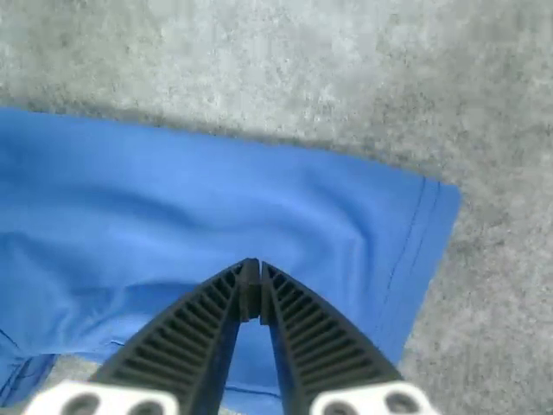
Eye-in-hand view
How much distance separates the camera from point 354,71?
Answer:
18.4cm.
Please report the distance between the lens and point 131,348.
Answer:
8.6cm.
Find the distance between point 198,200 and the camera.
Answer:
19.4cm.
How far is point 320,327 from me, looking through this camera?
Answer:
9.7cm.
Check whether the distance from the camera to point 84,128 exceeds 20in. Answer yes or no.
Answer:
No.
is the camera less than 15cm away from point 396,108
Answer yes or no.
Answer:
No.
